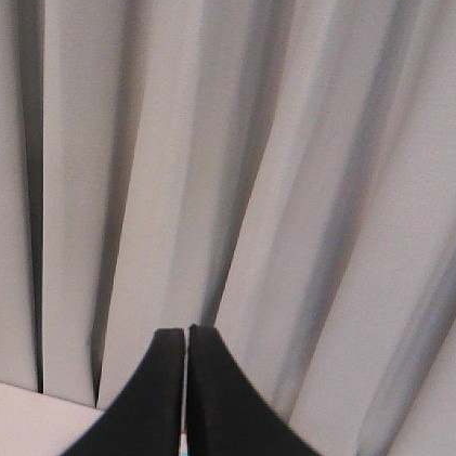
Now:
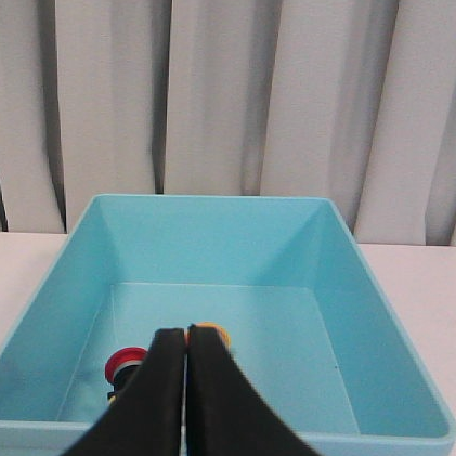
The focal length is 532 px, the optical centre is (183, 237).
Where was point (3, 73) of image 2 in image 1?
[62, 283]
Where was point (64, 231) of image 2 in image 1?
[94, 405]
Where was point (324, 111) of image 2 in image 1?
[365, 382]
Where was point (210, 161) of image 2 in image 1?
hidden
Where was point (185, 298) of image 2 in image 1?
out of view
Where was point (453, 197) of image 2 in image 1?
out of view
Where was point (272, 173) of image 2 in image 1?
[304, 412]
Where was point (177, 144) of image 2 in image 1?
hidden
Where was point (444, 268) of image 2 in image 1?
out of view
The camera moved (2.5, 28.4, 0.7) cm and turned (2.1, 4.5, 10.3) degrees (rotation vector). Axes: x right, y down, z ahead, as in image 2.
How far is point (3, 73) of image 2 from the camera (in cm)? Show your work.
In image 1: (62, 283)
Lens distortion: small
With the camera's turn undone = (62, 283) rotated by (-2.1, -4.5, -10.3) degrees = (29, 329)
Shift in y = 329 - 73 = 256 px
Pixels from centre = 329 - 237 = 92 px
Depth = (focal length · move down - pixels from centre · move ahead) / shift = (532 · 28.4 - 92 · 0.7) / 256 = (15108.8 - 64.4) / 256 = 15044.4 / 256 = 58.8 cm
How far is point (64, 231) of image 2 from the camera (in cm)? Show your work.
In image 1: (94, 405)
Lens distortion: small
With the camera's turn undone = (94, 405) rotated by (-2.1, -4.5, -10.3) degrees = (84, 447)
Shift in y = 447 - 231 = 216 px
Pixels from centre = 447 - 237 = 210 px
Depth = (focal length · move down - pixels from centre · move ahead) / shift = (532 · 28.4 - 210 · 0.7) / 216 = (15108.8 - 147) / 216 = 14961.8 / 216 = 69.3 cm
